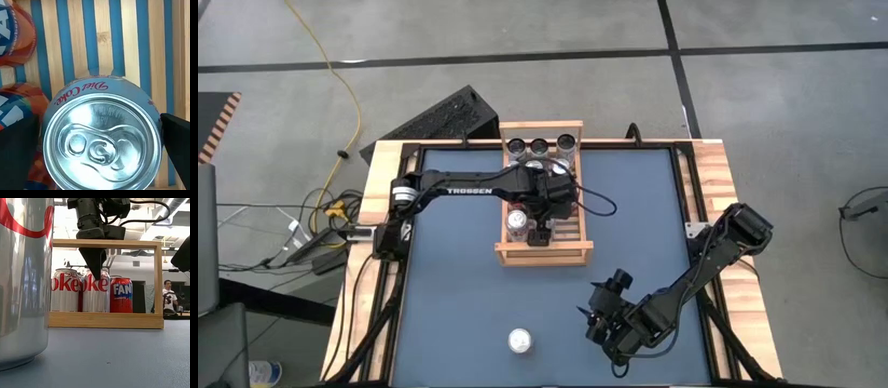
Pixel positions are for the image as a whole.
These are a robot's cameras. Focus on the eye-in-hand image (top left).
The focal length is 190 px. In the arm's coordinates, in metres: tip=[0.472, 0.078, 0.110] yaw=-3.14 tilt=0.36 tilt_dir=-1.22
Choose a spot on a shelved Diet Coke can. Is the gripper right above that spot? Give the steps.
Shelved Diet Coke can: pixel (102, 141)
Spot straight below the gripper: (99, 121)
Offset right in the picture ≈ 0.002 m
Offset up in the picture ≈ -0.006 m
Picture right, in the arm's axes = (cos(yaw), sin(yaw)) = (cos(-3.14), sin(-3.14)) = (-1.000, -0.002)
Picture up, in the arm's axes = (-sin(yaw), cos(yaw)) = (0.002, -1.000)
Move = offset right × picture right + offset up × picture up = 0.002 × (-1.000, -0.002) + (-0.006) × (0.002, -1.000) = (-0.002, 0.006) m
Target = tip + move = (0.472, 0.078) + (-0.002, 0.006) = (0.470, 0.084) m
Distance to move = √((-0.002)² + 0.006²) = 0.006 m
Lined up (within 0.02 m)? 0.006 < 0.02, so yes
